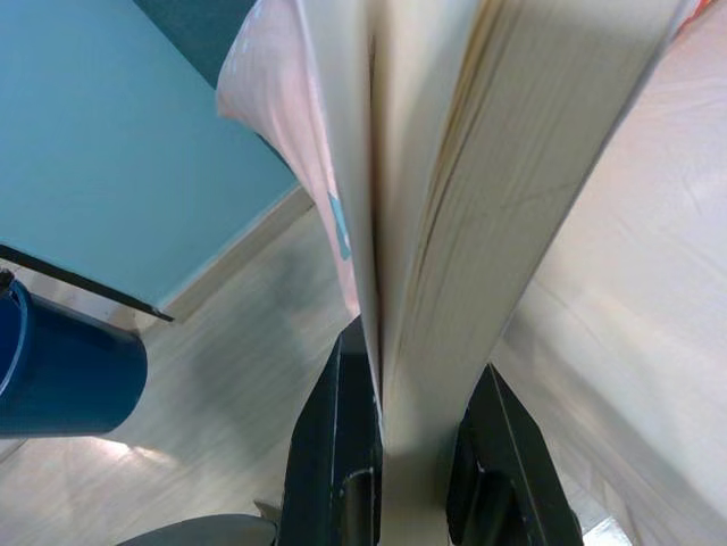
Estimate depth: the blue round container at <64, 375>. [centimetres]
84.5 cm

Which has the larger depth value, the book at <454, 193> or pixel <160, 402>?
pixel <160, 402>

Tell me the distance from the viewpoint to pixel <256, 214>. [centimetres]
92.6 cm

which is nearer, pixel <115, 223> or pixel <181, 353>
pixel <115, 223>

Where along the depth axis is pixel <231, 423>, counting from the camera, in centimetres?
88.3 cm

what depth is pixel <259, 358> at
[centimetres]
91.6 cm

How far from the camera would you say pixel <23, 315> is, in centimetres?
81.6 cm

